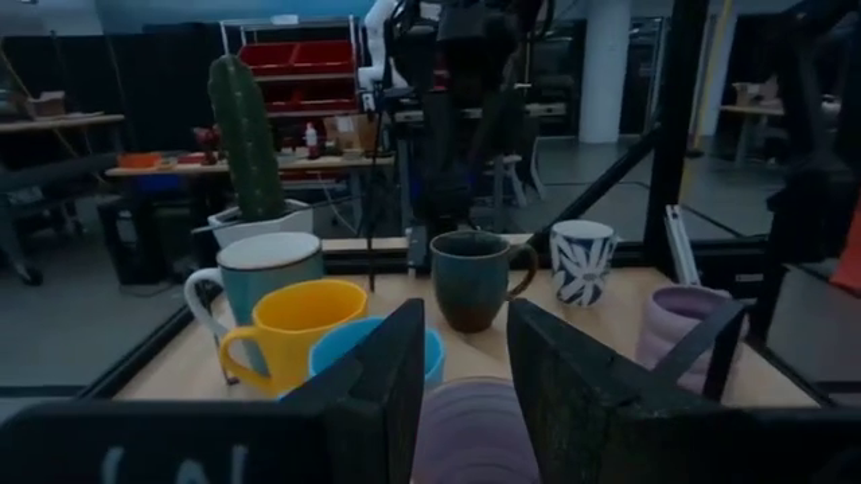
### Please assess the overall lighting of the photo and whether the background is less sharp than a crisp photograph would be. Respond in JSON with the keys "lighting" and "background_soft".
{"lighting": "dim", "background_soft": true}

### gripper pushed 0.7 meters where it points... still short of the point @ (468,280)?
nope

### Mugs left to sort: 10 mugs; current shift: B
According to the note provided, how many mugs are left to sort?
10 mugs

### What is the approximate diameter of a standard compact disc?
A standard compact disc is approximately 12 centimetres in diameter.

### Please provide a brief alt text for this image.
A black robotic gripper reaches towards a group of colourful mugs and cups on a wooden table in a dim workshop.

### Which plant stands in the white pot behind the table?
A tall green cactus

